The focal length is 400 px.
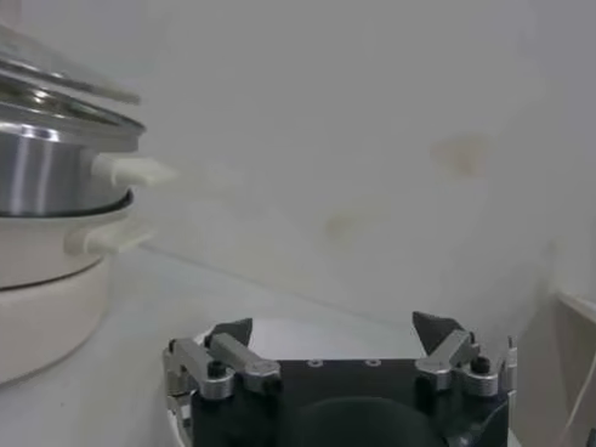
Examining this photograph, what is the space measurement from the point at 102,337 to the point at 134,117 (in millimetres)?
382

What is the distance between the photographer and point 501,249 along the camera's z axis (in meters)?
0.658

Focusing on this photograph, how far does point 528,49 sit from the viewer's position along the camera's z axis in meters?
0.598

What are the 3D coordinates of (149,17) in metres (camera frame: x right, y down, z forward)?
(-0.234, -0.326, 0.647)

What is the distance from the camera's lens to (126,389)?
1.182ft

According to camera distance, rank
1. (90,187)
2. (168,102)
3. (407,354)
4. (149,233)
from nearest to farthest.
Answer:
1. (90,187)
2. (149,233)
3. (407,354)
4. (168,102)

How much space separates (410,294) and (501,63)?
39.6 centimetres

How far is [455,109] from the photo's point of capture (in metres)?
0.621

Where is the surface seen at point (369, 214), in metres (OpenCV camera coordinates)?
(0.119, -0.015, 0.659)

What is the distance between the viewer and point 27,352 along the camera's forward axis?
325 mm

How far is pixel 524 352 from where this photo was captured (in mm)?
691

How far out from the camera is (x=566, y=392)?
2.286 ft

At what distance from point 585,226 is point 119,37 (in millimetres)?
825

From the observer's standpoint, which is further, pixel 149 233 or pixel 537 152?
pixel 537 152

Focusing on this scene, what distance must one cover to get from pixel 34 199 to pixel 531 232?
0.681 meters

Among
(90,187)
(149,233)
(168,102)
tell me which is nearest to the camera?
(90,187)

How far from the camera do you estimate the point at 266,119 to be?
64.6 centimetres

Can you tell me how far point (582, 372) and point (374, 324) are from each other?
15.48 inches

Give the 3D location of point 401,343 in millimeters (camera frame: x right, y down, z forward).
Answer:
(164, 190, 625)

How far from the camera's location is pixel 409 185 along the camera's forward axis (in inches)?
25.44

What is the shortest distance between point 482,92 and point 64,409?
65.9 cm

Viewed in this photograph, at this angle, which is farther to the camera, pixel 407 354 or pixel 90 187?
pixel 407 354
